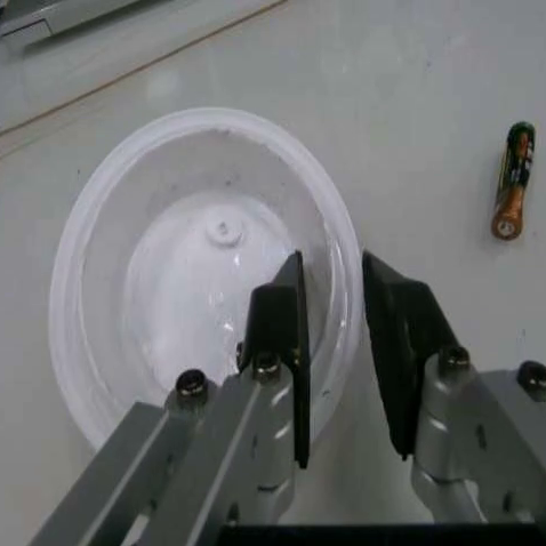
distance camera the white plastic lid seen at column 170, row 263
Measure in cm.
15.9 cm
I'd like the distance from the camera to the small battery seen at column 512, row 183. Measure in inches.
5.2 in
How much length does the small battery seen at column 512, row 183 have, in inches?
1.6 in
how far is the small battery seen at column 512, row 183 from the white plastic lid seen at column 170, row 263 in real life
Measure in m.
0.136 m
